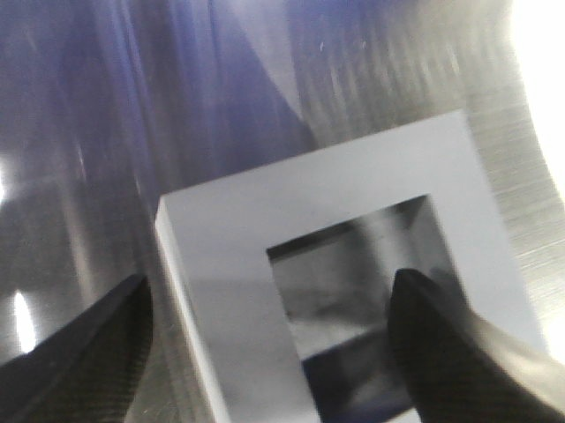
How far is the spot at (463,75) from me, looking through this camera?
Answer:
23.6cm
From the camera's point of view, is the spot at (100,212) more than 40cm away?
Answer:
no
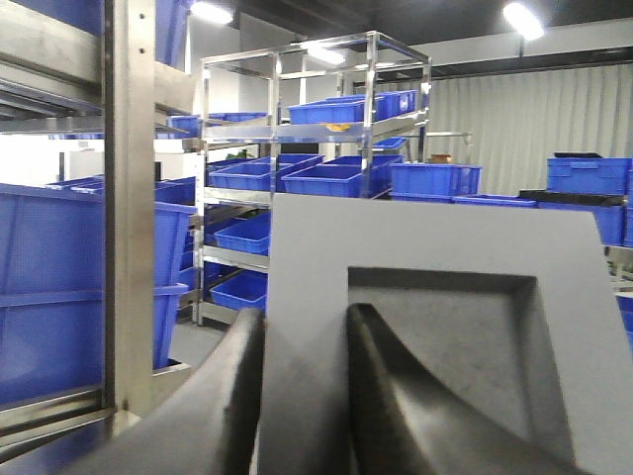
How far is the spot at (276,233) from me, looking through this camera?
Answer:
13.7cm
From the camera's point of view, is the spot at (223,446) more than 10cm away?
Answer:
no
